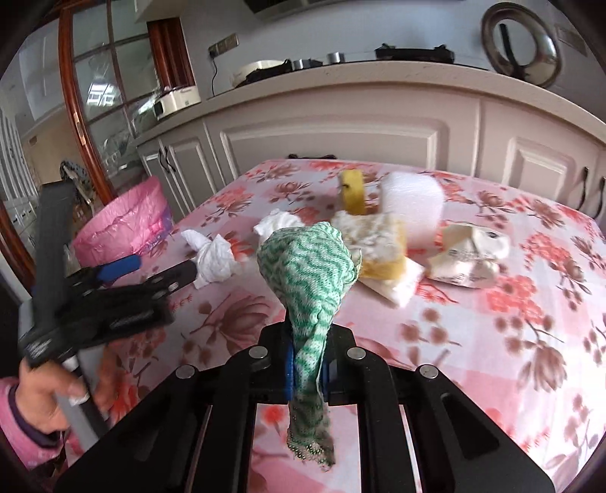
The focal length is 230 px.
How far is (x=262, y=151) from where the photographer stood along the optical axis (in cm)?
59.5

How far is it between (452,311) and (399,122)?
1.186 ft

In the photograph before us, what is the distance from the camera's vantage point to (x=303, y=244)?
98 millimetres

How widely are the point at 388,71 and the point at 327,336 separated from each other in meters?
0.412

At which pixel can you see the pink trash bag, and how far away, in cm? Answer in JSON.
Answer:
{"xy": [127, 224], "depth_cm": 29.8}

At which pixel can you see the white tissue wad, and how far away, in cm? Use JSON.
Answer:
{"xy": [214, 260], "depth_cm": 22.4}

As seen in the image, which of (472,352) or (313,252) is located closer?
(313,252)

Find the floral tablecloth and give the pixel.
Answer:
(511,303)

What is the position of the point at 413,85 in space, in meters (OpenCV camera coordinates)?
(0.188, -0.286, 0.300)

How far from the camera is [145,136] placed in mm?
828

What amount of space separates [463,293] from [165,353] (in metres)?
0.288

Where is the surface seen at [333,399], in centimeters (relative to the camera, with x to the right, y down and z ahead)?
(0.9, 4.6, 6.1)

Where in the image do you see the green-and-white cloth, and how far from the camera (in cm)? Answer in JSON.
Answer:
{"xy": [309, 266], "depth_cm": 9.3}

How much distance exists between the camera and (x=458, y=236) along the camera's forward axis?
0.174 meters

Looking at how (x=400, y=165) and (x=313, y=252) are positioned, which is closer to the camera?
(x=313, y=252)

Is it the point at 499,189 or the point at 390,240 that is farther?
the point at 499,189

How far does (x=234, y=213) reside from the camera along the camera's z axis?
365 millimetres

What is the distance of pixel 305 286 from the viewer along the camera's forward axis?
0.089 metres

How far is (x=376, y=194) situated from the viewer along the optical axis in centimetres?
33.0

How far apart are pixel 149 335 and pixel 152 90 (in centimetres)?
168.4

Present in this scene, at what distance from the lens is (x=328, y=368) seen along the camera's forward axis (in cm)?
7.1
